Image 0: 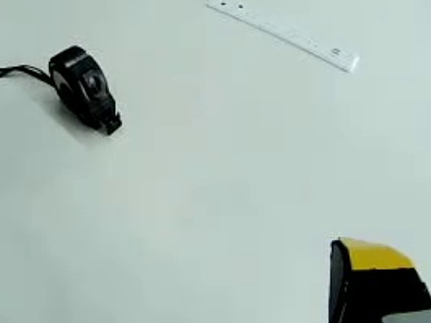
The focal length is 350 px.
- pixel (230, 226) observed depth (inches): 14
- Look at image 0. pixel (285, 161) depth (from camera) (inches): 16
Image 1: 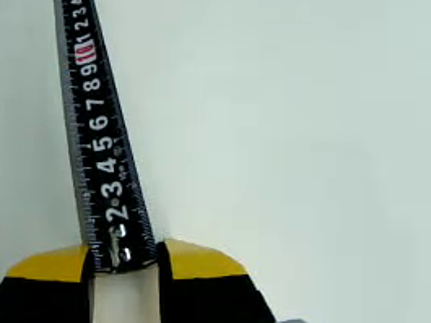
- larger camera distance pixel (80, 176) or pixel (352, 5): pixel (352, 5)
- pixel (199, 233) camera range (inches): 6
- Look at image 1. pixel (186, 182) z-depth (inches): 6
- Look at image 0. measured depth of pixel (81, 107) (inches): 15
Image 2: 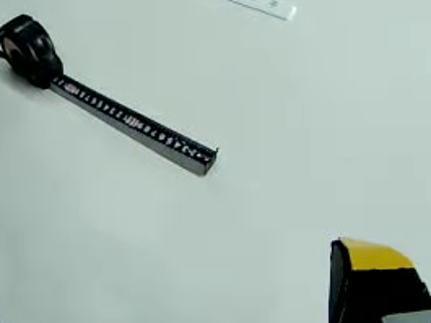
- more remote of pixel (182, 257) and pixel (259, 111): pixel (259, 111)
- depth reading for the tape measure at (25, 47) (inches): 14
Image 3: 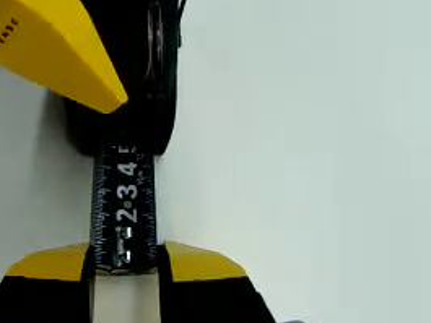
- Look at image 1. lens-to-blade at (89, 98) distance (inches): 6
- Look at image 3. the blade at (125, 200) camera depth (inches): 5
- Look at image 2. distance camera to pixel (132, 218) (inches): 13
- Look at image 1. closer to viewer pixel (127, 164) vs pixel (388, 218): pixel (127, 164)
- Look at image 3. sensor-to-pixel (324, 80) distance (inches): 7
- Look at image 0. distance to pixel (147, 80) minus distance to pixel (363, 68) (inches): -3
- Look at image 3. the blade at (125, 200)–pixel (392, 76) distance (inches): 7
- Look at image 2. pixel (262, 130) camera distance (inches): 16
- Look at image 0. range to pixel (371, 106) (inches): 19
